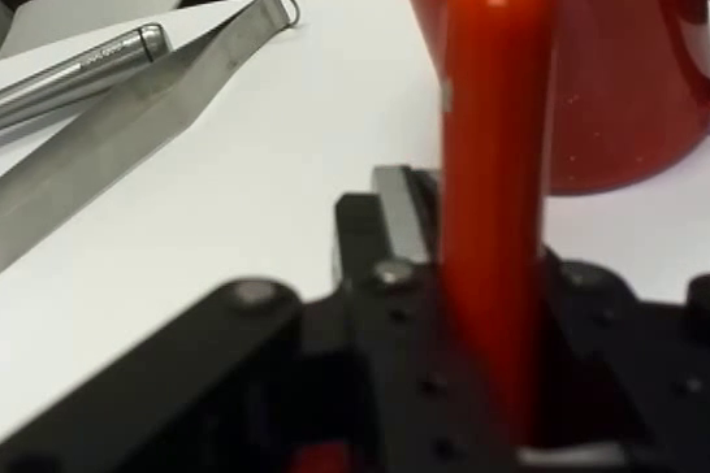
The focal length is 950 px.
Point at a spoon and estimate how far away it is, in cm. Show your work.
Pixel: (498, 124)
Edges: (442, 200), (542, 204)
Apparent span = sqrt((542 - 442)^2 + (204 - 200)^2) = 100 px
Physical span ≈ 1.2 cm
Depth = focal length * physical span / apparent span = 950 * 1.2 / 100 = 11.4 cm
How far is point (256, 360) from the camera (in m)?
0.11
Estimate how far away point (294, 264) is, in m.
0.32
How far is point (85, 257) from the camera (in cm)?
37.2
